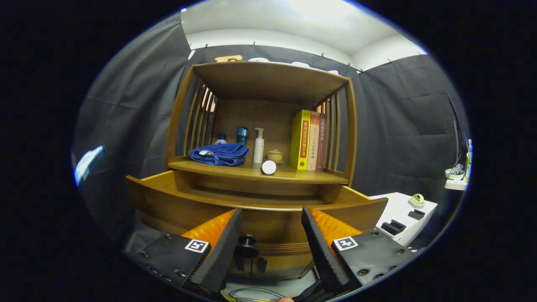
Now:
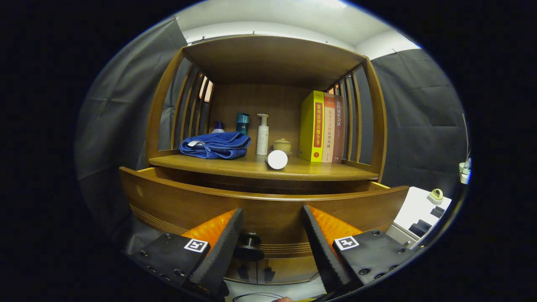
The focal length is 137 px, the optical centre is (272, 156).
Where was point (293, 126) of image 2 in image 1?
[285, 138]
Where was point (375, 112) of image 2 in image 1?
[349, 129]
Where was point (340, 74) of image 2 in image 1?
[327, 93]
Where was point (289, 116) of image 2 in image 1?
[282, 129]
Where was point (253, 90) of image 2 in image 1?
[251, 106]
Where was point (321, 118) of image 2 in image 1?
[307, 134]
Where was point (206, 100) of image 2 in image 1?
[211, 113]
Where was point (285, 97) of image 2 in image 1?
[279, 114]
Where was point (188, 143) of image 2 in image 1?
[199, 152]
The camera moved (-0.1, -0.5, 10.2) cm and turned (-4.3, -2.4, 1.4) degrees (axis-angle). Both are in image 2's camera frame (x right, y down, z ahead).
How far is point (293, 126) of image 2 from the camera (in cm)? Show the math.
Match in image 1: (285, 138)
Lens distortion: too large to triangulate
Depth ≈ 59.7 cm
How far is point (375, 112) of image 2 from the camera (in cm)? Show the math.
Match in image 1: (349, 129)
Lens distortion: too large to triangulate
Depth ≈ 25.1 cm
